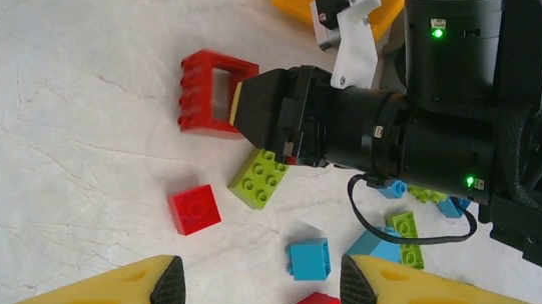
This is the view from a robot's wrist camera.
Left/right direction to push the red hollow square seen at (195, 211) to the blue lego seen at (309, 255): right.
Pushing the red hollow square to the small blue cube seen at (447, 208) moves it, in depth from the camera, farther
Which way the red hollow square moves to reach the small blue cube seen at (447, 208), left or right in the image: right.
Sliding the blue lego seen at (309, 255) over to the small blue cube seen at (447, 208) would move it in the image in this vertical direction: up.
